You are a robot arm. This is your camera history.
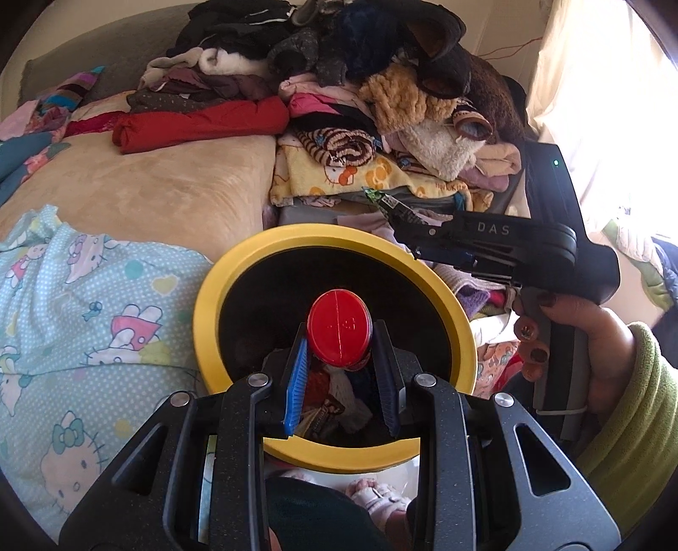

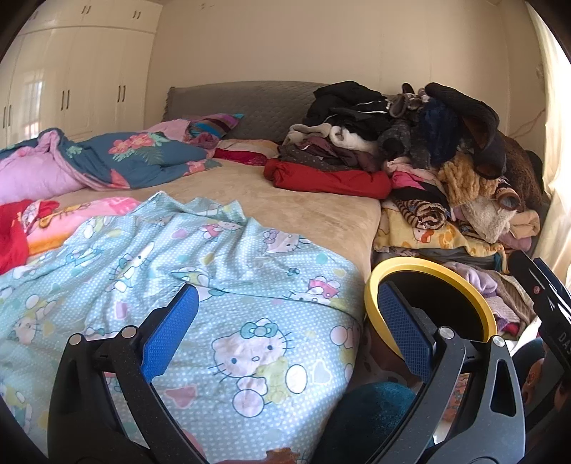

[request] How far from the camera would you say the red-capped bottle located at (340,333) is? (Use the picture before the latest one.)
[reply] 11.5cm.
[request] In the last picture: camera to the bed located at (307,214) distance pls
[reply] 64.2cm.
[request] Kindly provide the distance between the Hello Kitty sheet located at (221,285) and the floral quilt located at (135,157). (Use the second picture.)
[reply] 75.0cm.
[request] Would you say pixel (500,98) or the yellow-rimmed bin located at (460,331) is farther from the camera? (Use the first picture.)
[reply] Pixel (500,98).
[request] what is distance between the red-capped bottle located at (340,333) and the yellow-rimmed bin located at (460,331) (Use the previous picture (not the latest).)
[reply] 19.0cm.
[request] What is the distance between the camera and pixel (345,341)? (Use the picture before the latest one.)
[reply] 11.3cm.
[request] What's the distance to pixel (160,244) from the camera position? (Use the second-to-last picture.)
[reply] 26.4cm.
